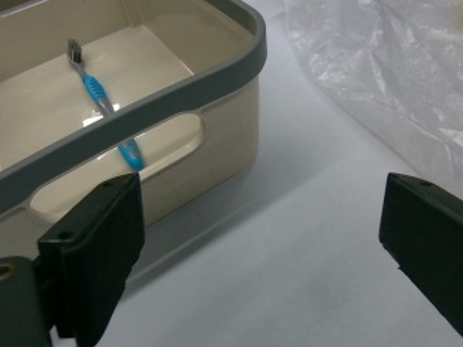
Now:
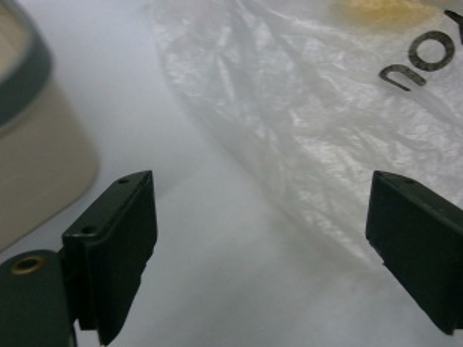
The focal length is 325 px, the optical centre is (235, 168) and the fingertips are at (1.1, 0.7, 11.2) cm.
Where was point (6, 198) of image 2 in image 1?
[206, 157]
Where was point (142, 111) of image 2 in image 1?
[291, 102]
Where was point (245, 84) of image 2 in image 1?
[392, 81]
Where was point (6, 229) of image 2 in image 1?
[192, 187]
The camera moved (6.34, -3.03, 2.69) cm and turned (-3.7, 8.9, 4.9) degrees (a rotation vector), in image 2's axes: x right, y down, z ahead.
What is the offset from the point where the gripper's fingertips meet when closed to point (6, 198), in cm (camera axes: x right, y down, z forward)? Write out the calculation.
In image 1: (206, 157)
Lens distortion: small
Corrected for the turn = (206, 157) rotated by (3.7, -8.9, -4.9) degrees = (152, 140)
Parallax in x = 152 - 6 = 146 px
Pixels from centre = 152 - 235 = -83 px
Depth = (focal length * move right - pixels from centre * move ahead) / parallax = (325 * 6.34 - (-83) * 2.69) / 146 = (2060.5 - (-223.27)) / 146 = 2283.77 / 146 = 15.6 cm
Right of the camera = (x - centre x) * depth / focal length = (6 - 235) * 15.6 / 325 = -11.0 cm
Down from the camera = (y - centre y) * depth / focal length = (198 - 168) * 15.6 / 325 = 1.4 cm
Offset = (right, down, depth) - fingertips = (-11.0, 1.4, 15.6) - (1.1, 0.7, 11.2) = (-12.1, 0.7, 4.4) cm
Between the fingers? no
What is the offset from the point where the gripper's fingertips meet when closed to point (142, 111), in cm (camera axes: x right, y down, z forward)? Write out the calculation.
In image 1: (291, 102)
Lens distortion: small
Corrected for the turn = (291, 102) rotated by (3.7, -8.9, -4.9) degrees = (234, 78)
Parallax in x = 234 - 142 = 92 px
Pixels from centre = 234 - 235 = -1 px
Depth = (focal length * move right - pixels from centre * move ahead) / parallax = (325 * 6.34 - (-1) * 2.69) / 92 = (2060.5 - (-2.69)) / 92 = 2063.19 / 92 = 22.4 cm
Right of the camera = (x - centre x) * depth / focal length = (142 - 235) * 22.4 / 325 = -6.4 cm
Down from the camera = (y - centre y) * depth / focal length = (111 - 168) * 22.4 / 325 = -3.9 cm
Offset = (right, down, depth) - fingertips = (-6.4, -3.9, 22.4) - (1.1, 0.7, 11.2) = (-7.5, -4.6, 11.2) cm
Between the fingers? no
